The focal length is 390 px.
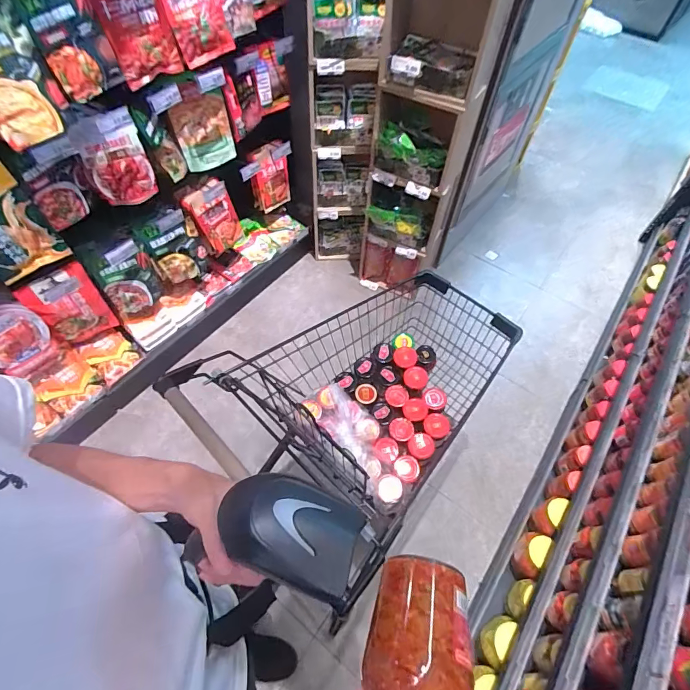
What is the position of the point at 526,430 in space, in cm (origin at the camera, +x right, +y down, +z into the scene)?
(71.4, 33.5, 154.2)

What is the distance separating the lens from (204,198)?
55.34 inches

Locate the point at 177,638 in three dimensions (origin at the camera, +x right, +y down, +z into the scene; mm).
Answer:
(-144, 254, 338)

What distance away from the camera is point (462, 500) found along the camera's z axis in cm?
143.8

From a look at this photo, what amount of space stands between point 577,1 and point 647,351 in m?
1.32

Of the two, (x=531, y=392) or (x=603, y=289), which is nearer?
(x=531, y=392)

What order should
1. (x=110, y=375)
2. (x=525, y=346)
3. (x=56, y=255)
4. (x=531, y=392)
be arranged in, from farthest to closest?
1. (x=525, y=346)
2. (x=531, y=392)
3. (x=110, y=375)
4. (x=56, y=255)

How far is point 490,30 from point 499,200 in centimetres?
147.5

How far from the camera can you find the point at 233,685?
1.448ft

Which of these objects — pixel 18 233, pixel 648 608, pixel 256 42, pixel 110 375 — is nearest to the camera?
pixel 648 608

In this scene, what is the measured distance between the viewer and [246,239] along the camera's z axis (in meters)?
1.81

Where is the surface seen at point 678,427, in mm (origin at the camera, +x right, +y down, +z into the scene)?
(727, 180, 852)

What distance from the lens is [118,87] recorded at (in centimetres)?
101.1

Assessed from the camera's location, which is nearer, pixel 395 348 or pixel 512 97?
pixel 395 348

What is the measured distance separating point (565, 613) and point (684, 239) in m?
1.60

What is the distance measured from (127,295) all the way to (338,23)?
3.612ft

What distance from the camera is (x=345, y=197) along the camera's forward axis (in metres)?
1.75

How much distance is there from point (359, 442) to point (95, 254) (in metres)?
1.03

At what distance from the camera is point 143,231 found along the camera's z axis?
4.355 feet

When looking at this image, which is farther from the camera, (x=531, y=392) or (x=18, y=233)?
(x=531, y=392)

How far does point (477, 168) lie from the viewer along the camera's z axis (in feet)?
5.31

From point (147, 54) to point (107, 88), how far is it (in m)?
0.14

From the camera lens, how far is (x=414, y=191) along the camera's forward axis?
57.14 inches
